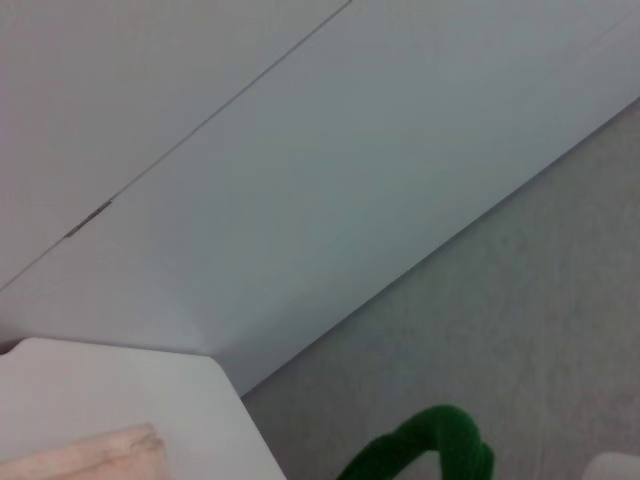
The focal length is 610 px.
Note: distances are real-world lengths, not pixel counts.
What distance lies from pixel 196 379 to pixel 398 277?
0.498 meters

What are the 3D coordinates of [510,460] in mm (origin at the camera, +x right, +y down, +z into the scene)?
(332, 367, 1035)

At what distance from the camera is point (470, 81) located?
65.1 centimetres

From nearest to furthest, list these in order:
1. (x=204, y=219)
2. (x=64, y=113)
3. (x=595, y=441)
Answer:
(x=64, y=113) < (x=204, y=219) < (x=595, y=441)

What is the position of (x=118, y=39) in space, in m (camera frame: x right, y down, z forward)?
(-0.110, -0.115, 0.349)

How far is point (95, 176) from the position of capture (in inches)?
16.91

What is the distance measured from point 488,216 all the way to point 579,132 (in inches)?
8.32

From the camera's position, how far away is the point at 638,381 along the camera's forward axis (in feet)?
3.258

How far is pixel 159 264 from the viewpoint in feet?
1.911

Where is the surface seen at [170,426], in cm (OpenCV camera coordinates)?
(-15.5, 19.9, 66.4)

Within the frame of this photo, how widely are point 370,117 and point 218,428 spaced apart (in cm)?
43.1

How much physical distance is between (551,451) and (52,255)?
2.854 ft

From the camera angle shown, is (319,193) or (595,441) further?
(595,441)

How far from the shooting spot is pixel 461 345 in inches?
43.98

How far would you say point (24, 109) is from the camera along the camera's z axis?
351mm

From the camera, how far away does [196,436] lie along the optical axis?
0.700m

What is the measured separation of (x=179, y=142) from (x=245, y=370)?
679 millimetres

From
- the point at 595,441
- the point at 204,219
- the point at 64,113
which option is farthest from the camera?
the point at 595,441

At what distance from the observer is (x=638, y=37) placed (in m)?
0.851

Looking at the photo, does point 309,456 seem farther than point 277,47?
Yes

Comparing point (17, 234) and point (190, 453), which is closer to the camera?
point (17, 234)

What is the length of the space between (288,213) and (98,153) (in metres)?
0.271

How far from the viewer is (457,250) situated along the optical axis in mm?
1158
